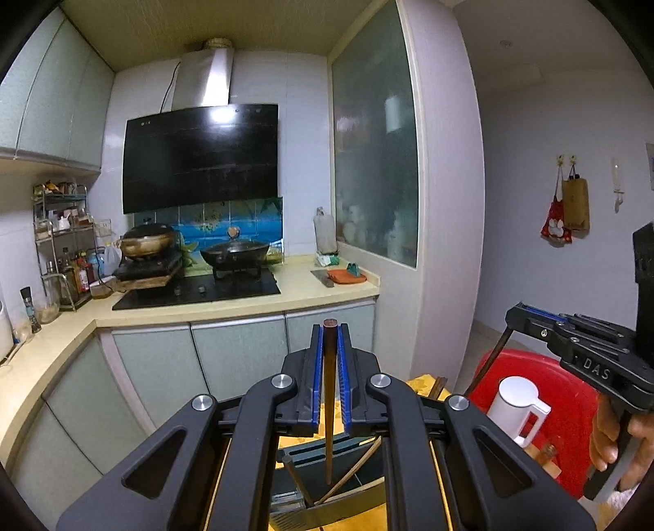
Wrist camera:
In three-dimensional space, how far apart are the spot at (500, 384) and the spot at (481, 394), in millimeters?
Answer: 187 millimeters
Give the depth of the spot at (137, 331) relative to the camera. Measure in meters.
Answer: 0.736 meters
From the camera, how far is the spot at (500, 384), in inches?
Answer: 21.2 inches
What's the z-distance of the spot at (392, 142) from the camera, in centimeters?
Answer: 81.2 centimeters
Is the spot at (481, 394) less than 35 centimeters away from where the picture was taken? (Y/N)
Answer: N
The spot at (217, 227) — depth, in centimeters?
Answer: 127.4 centimeters
